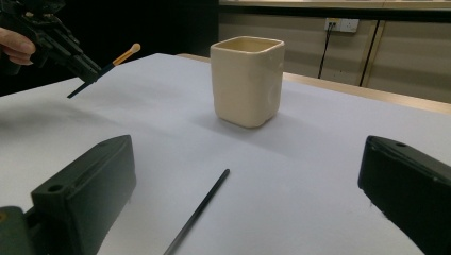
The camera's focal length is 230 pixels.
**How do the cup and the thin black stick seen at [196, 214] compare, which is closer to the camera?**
thin black stick

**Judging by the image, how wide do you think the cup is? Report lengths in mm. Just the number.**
97

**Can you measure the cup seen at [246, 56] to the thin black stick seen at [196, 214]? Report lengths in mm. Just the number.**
182

